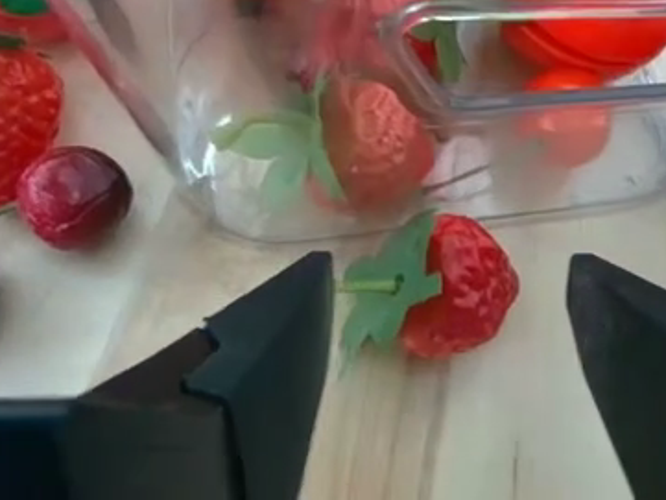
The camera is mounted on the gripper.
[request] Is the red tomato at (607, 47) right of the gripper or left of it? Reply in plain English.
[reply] right
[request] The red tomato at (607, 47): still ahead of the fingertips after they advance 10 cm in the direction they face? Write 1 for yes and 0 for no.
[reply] 0
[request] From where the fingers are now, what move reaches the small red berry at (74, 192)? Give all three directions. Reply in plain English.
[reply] Looks like 7.9 cm to the left, 0.8 cm up and 2.1 cm forward.
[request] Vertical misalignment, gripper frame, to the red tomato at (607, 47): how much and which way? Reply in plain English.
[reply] Around 3.4 cm up, I think.
